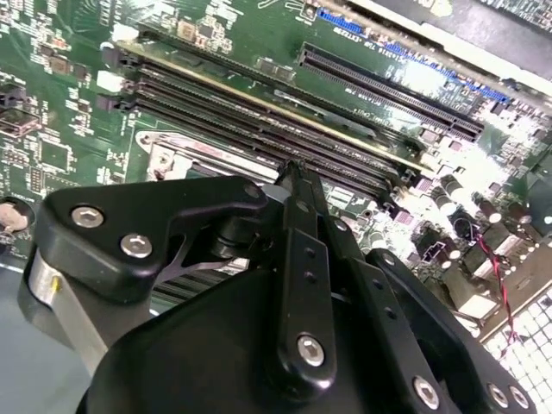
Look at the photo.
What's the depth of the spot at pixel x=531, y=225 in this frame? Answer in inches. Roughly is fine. 7
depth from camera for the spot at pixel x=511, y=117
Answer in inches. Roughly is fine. 6
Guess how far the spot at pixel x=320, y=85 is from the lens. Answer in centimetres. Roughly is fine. 16
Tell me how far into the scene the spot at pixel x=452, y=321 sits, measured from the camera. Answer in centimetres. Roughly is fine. 10
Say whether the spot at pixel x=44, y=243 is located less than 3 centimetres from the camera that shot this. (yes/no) No.
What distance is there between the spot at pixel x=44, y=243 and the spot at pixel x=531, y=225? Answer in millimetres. 219
